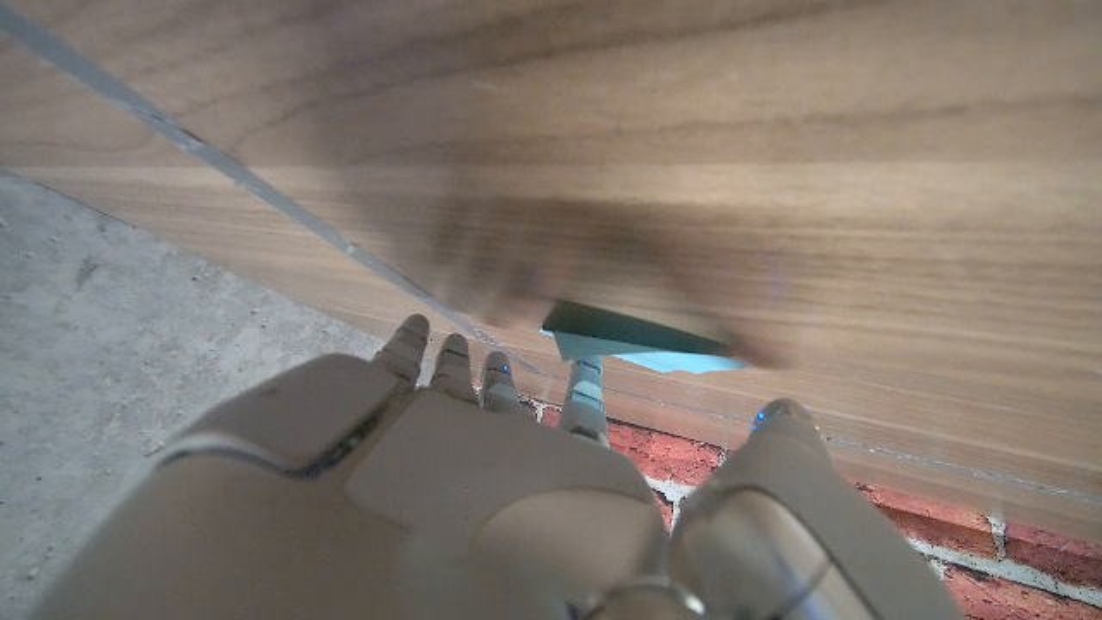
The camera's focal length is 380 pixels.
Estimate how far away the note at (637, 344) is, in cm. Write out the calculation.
Physical span ≈ 9.5 cm
Edges: (541, 325), (744, 366)
Span in the image = sqrt((744 - 541)^2 + (366 - 325)^2) = 207 px
Distance = focal length * physical span / span in the image = 380 * 9.5 / 207 = 17.4 cm
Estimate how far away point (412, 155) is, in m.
0.090
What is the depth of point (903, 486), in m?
0.386
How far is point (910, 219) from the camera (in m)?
0.066
